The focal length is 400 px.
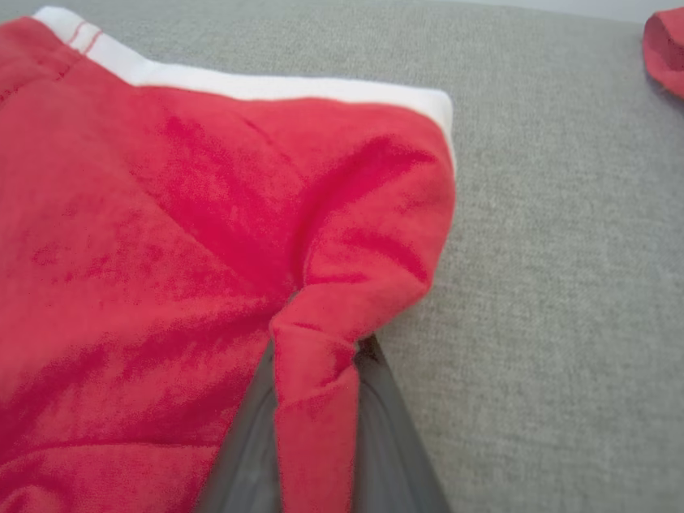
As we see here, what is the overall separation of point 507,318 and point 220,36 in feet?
0.66

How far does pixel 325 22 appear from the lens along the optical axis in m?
0.23

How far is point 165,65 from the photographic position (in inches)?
7.39

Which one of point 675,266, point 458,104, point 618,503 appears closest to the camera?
point 618,503

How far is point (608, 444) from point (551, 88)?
154mm

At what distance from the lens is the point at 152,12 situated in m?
0.24

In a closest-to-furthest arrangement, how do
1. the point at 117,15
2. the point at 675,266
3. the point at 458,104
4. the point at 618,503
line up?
the point at 618,503, the point at 675,266, the point at 458,104, the point at 117,15

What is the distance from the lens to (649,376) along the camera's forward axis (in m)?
0.10

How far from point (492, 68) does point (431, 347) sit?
5.90 inches

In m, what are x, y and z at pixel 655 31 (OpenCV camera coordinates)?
(0.164, -0.118, 0.213)

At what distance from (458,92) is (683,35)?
4.58 inches

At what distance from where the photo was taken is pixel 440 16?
235 millimetres

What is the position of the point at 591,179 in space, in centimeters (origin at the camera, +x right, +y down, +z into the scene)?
(8.9, -2.7, 14.4)

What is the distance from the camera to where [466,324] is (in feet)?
0.36

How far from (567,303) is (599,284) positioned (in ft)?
0.04

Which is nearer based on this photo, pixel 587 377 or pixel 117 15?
pixel 587 377

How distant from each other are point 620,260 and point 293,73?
0.15 meters

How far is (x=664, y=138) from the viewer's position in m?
0.16

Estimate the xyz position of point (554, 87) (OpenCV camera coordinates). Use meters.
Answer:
(0.095, -0.075, 0.184)

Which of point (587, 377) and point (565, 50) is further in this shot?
point (565, 50)

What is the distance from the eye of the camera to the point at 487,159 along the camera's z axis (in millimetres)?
151

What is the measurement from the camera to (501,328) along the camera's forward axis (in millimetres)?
110

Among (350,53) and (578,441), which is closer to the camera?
(578,441)
